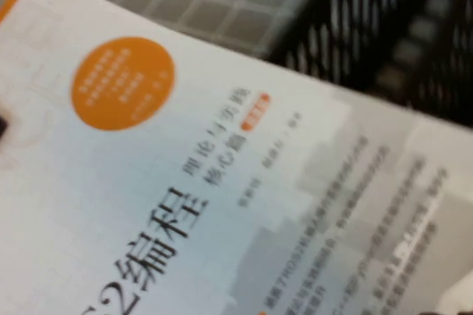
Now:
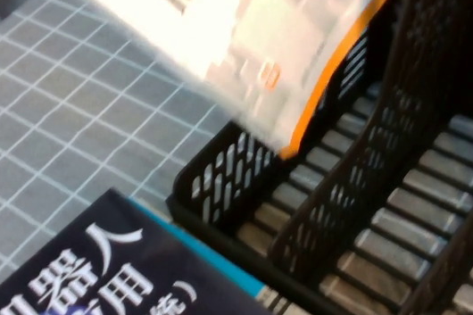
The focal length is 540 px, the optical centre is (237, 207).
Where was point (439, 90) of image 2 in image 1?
out of view
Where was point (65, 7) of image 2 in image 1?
out of view
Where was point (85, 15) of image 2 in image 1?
out of view
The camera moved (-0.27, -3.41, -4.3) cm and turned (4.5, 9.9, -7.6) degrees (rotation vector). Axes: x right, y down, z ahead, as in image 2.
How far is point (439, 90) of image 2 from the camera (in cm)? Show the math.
In image 1: out of view, so can't triangulate
Depth ≈ 44.5 cm
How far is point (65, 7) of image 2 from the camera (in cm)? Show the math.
In image 1: out of view, so can't triangulate
Depth ≈ 63.4 cm
